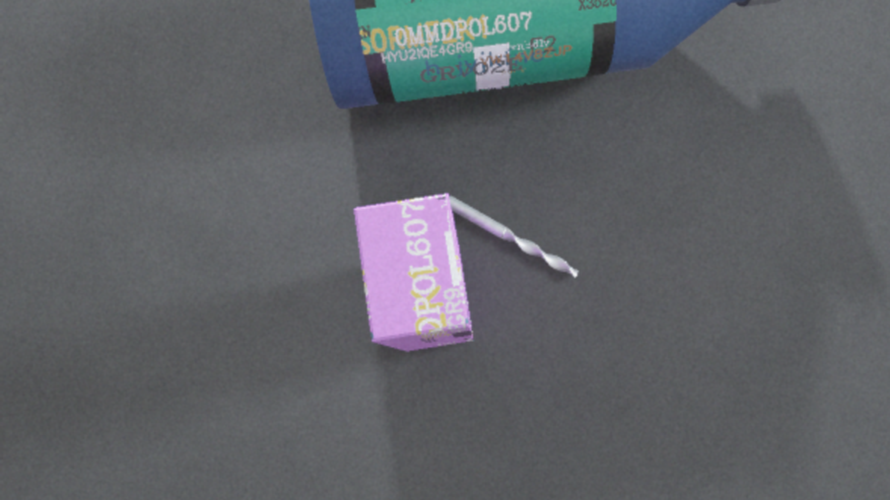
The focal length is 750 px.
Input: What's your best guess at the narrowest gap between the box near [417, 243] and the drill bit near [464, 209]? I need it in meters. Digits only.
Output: 0.012
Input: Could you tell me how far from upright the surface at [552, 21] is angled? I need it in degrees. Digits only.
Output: 45
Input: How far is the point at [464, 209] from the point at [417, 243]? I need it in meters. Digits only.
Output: 0.097
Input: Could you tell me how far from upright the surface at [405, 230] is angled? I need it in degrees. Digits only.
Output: 90
